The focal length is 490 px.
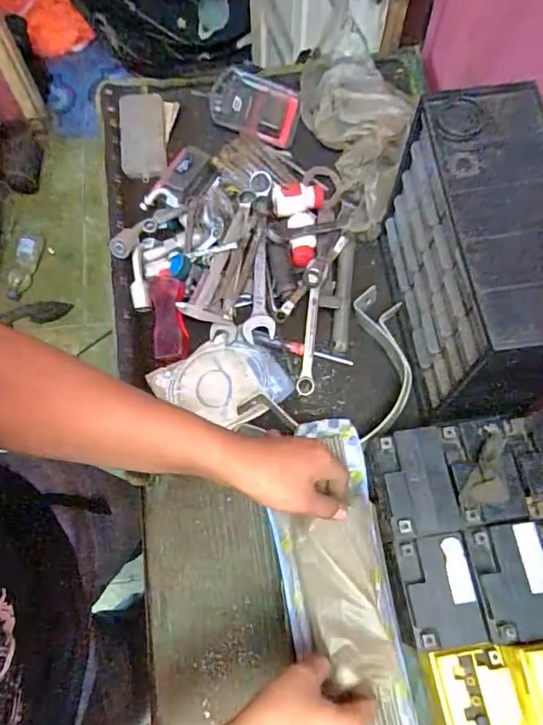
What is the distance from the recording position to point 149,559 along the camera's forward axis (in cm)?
55.2

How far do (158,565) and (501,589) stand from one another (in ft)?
1.241

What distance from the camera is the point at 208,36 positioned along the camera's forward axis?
1783 mm

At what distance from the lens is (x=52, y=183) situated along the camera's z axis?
173.5cm

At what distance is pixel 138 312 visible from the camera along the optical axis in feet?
2.235

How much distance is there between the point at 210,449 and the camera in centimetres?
38.2

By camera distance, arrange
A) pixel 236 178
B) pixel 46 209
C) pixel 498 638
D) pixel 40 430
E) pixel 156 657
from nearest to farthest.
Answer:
pixel 40 430 < pixel 498 638 < pixel 156 657 < pixel 236 178 < pixel 46 209

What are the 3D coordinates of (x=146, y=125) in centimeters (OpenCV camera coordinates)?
(-19.3, -33.9, 80.7)

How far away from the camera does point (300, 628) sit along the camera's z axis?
0.454 metres

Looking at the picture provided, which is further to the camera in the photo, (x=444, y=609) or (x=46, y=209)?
(x=46, y=209)

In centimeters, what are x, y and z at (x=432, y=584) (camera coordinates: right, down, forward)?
(16.5, 23.3, 46.7)

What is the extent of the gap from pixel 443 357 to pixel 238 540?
0.321m

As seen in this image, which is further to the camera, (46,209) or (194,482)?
(46,209)

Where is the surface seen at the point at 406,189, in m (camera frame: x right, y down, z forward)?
(0.156, -0.187, 0.617)

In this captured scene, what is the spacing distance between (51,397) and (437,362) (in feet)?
1.357

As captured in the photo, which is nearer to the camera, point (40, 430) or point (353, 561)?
point (40, 430)

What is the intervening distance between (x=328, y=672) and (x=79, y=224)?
1.641 m

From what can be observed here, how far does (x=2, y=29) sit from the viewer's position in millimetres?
1722

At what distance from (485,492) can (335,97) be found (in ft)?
2.000

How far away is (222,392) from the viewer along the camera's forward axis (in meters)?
0.647

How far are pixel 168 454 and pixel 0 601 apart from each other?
0.156m

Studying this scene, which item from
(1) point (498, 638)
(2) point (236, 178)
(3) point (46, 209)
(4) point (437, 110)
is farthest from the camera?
(3) point (46, 209)

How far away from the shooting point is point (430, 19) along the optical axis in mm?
845
